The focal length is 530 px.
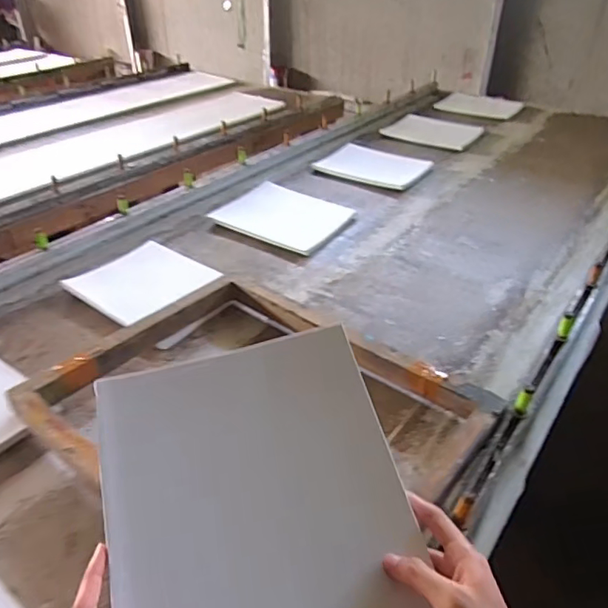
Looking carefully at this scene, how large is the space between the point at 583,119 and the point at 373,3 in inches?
47.75

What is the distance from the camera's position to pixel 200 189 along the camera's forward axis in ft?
4.118

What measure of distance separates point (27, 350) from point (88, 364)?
0.143 m

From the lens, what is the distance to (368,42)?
2536mm

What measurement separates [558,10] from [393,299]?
5.614 feet

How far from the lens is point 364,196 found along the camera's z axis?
1289mm

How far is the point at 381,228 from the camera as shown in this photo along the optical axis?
1146mm

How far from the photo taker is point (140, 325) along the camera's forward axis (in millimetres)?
798

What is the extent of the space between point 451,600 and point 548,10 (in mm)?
2292

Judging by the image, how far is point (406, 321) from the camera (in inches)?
34.76

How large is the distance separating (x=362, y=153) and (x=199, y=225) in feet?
1.821

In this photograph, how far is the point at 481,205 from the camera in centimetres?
122.3

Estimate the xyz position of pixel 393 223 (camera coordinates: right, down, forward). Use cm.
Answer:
(19.6, -17.7, 116.3)

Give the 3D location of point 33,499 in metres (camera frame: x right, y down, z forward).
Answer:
(-0.314, 0.227, 0.613)

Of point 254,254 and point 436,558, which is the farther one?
point 254,254

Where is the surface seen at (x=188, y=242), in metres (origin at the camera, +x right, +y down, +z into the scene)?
(-0.238, -0.127, 1.087)

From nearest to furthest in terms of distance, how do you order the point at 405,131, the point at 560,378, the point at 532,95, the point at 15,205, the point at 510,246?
the point at 560,378 → the point at 510,246 → the point at 15,205 → the point at 405,131 → the point at 532,95

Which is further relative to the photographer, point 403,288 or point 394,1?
point 394,1

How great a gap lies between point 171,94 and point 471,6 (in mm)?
1297

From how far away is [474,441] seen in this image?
0.614 metres

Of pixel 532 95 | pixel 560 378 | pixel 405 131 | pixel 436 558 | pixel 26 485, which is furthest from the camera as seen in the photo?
pixel 532 95

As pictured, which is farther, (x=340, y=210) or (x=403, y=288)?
(x=340, y=210)

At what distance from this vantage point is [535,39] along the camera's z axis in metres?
2.104
